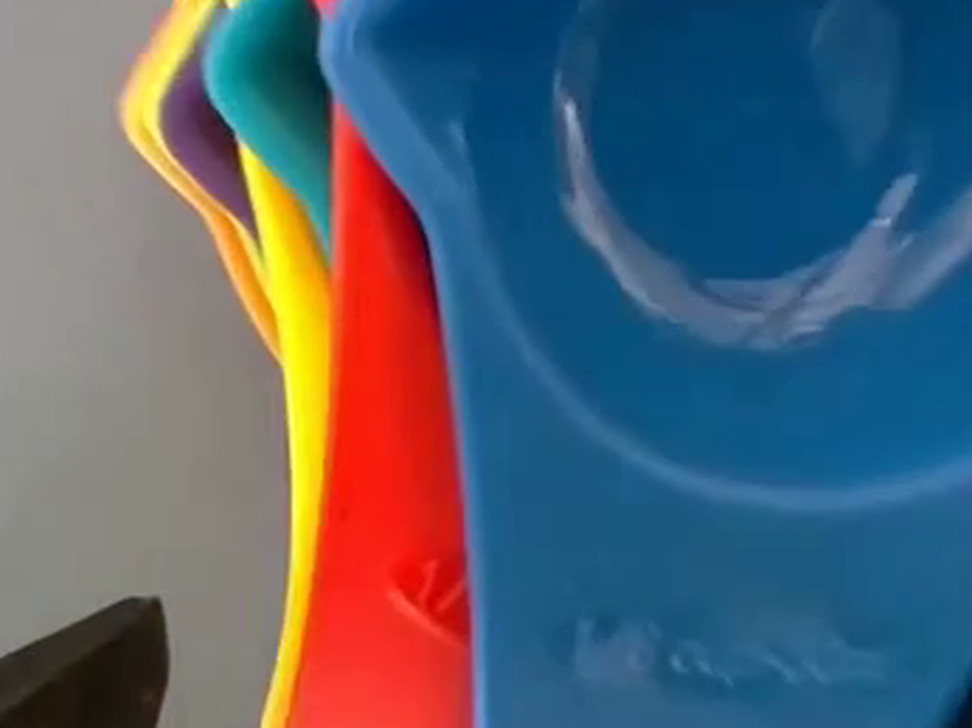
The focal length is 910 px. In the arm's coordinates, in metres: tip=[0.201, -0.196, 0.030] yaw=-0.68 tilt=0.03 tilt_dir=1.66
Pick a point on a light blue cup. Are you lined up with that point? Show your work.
Light blue cup: pixel (852, 212)
Where the gripper would land: (510, 639)
Error right in the image ≈ 0.022 m
Error up in the image ≈ 0.050 m
Image right, in the arm's axes = (cos(yaw), sin(yaw)) = (cos(-0.68), sin(-0.68)) = (0.778, -0.629)
Image up, in the arm's axes = (-sin(yaw), cos(yaw)) = (0.629, 0.778)
Move = error right × image right + error up × image up = 0.022 × (0.778, -0.629) + 0.050 × (0.629, 0.778) = (0.049, 0.025) m
Target = tip + move = (0.201, -0.196) + (0.049, 0.025) = (0.250, -0.171) m
Length of the move = √(0.049² + 0.025²) = 0.055 m
Lined up (within 0.02 m)? 0.055 ≥ 0.02, so no
